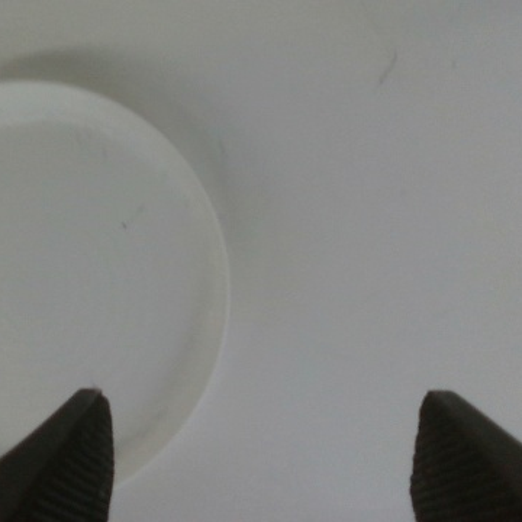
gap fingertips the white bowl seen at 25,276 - 20cm.
